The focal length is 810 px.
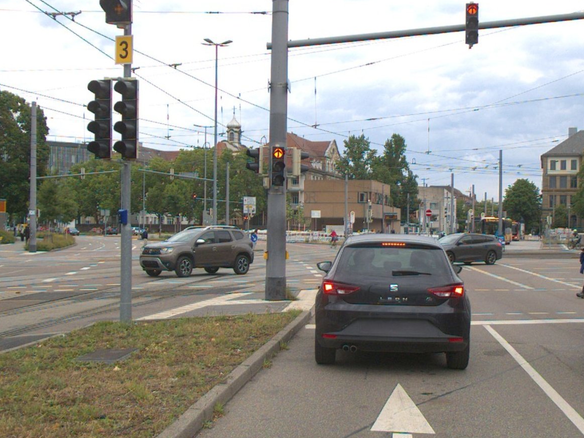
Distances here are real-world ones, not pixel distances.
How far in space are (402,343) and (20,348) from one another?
15.0ft

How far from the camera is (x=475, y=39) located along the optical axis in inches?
670

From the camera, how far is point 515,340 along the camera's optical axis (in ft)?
37.5

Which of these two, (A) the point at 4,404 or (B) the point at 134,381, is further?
(B) the point at 134,381

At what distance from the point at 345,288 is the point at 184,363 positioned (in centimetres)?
186

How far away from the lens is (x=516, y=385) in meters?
7.97

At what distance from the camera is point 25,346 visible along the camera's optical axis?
9.84m

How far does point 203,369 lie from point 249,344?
1.76 m

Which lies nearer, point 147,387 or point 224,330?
point 147,387

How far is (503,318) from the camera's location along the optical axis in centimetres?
1441

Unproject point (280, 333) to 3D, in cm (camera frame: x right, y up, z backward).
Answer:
(-15, -144, -1068)

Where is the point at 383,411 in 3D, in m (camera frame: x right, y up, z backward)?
(0.77, -1.55, -6.77)

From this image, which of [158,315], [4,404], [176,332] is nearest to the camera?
[4,404]

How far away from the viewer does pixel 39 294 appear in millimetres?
19124

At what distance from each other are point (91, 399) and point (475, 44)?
12.8 m

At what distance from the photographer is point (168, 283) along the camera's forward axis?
23.4m

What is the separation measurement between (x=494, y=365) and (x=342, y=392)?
2549 millimetres

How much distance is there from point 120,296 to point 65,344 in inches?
344

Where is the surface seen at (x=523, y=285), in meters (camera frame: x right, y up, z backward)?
(7.01, -1.93, -24.24)

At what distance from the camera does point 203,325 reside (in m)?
11.8

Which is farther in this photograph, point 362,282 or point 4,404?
point 362,282

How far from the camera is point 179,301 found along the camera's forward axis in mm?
17402

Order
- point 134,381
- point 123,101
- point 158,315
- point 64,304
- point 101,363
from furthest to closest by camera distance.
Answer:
point 64,304 → point 158,315 → point 123,101 → point 101,363 → point 134,381
